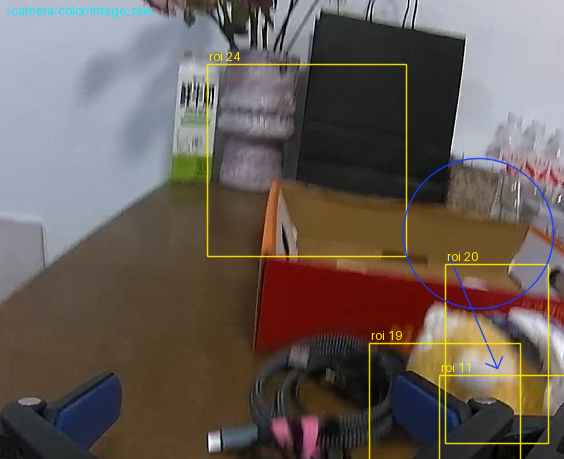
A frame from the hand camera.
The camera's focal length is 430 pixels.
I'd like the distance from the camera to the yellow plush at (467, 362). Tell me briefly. I'd say 0.178 m.
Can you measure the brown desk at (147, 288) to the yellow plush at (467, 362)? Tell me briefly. About 0.266 m.
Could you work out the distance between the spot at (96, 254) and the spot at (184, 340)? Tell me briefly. 0.177 m
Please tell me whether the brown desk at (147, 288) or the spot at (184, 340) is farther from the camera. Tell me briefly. The brown desk at (147, 288) lies farther out.
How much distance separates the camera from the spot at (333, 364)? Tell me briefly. Roughly 0.247 m from the viewpoint.
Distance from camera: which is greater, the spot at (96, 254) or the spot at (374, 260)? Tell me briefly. The spot at (374, 260) is farther.
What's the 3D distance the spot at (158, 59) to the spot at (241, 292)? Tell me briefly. Around 0.616 m, point to point.
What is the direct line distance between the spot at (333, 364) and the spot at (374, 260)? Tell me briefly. approx 0.247 m
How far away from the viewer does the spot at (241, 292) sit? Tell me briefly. It's 0.366 m away.
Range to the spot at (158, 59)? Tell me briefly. The spot at (158, 59) sits about 0.786 m away.
